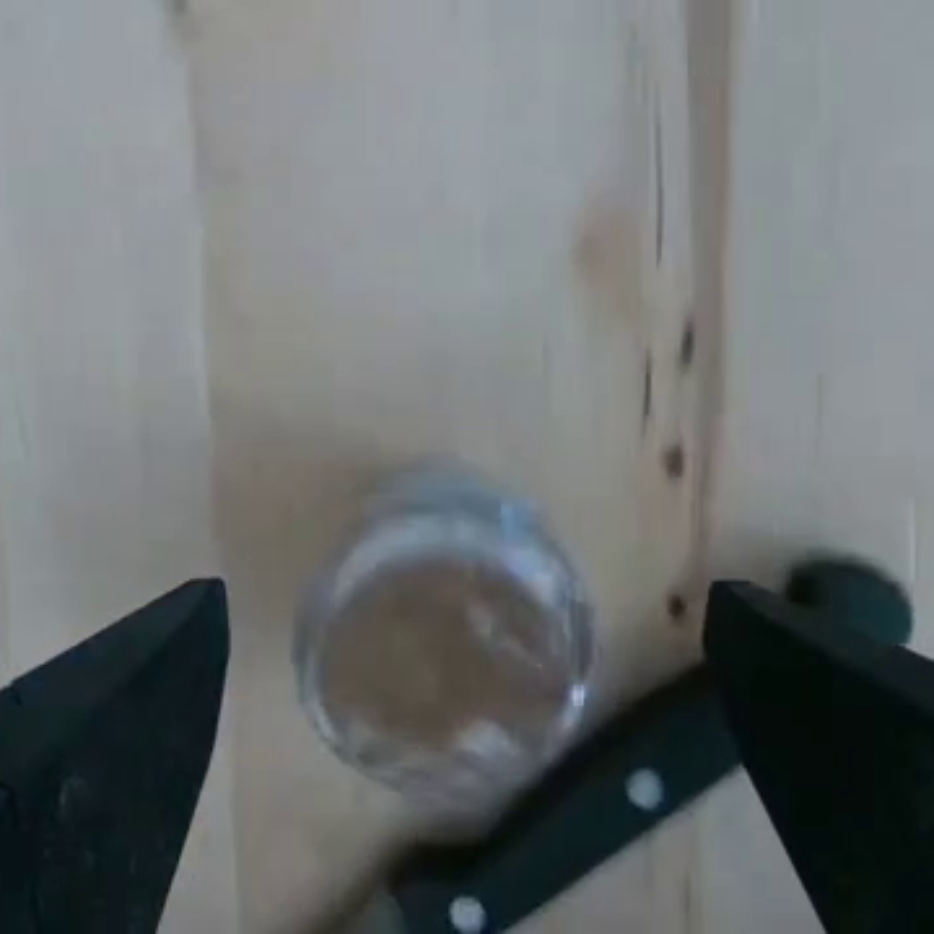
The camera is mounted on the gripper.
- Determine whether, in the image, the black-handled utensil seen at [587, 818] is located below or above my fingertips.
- below
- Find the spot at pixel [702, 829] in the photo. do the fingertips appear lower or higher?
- higher
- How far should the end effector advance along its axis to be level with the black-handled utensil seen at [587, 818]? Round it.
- around 2 cm
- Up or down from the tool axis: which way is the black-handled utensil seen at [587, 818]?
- down
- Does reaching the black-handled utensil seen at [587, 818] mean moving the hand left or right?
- right
